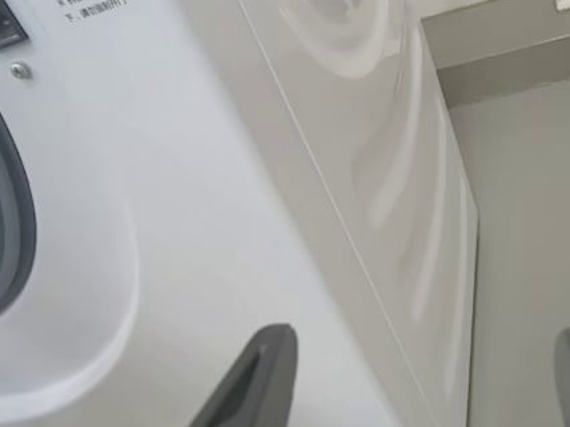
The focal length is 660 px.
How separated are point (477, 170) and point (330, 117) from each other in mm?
533

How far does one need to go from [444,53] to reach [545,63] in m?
0.160

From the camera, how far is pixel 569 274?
64.7 cm

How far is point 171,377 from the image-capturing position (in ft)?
1.383

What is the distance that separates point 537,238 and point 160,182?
51.6cm

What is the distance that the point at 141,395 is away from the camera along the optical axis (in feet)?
1.451

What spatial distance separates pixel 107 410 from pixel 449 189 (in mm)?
367

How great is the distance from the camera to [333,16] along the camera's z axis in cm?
41.9

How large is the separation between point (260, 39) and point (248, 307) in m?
0.141

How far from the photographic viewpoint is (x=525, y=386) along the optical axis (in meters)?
0.566

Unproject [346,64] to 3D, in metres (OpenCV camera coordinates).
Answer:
(0.040, -0.095, 0.427)

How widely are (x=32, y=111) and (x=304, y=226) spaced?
0.460 ft

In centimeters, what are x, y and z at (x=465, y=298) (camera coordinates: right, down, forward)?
(17.8, 8.6, 63.1)

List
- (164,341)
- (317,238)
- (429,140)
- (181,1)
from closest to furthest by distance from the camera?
(181,1) < (317,238) < (164,341) < (429,140)

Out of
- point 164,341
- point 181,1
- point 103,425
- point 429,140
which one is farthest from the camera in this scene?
point 429,140

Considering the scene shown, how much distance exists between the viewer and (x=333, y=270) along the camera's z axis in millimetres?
353

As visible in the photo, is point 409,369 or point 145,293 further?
point 409,369

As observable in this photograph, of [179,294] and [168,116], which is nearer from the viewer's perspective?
[168,116]

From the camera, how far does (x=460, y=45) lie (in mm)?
1020

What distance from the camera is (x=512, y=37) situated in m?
0.973

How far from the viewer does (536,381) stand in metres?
0.564

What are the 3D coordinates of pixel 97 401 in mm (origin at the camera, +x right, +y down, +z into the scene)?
(-121, 125, 457)

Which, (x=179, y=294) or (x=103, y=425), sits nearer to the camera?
(x=179, y=294)
